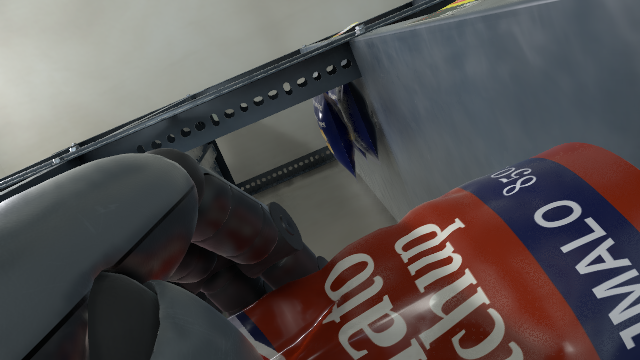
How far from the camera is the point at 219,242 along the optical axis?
0.151 m

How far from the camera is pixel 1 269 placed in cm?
7.1

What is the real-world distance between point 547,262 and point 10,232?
0.107 m

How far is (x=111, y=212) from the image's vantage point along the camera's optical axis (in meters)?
0.095

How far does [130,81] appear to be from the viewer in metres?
2.017

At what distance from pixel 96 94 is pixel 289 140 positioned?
0.694m

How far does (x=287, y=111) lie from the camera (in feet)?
6.852

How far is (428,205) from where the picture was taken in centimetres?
16.3

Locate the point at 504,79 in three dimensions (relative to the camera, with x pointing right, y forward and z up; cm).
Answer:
(9.2, 28.9, 5.0)

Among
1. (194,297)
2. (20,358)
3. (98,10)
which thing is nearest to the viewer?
(20,358)

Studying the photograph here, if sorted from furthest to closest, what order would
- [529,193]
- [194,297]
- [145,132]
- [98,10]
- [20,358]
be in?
1. [98,10]
2. [145,132]
3. [529,193]
4. [194,297]
5. [20,358]

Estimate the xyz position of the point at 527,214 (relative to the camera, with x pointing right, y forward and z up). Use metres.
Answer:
(0.050, 0.140, -0.008)

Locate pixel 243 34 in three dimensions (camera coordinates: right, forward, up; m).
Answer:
(-0.268, 2.019, 0.510)

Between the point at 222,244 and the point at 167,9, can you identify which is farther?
the point at 167,9

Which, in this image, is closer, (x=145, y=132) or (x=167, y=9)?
(x=145, y=132)

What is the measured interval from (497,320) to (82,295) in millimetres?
89

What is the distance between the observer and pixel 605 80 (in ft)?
0.659

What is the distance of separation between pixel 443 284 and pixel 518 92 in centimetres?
16.8

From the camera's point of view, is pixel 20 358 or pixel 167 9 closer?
pixel 20 358

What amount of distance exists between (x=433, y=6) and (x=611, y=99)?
573 mm

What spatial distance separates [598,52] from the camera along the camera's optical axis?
7.80 inches

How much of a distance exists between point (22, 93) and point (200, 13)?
2.212ft

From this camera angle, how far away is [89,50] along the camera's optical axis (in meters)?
1.983
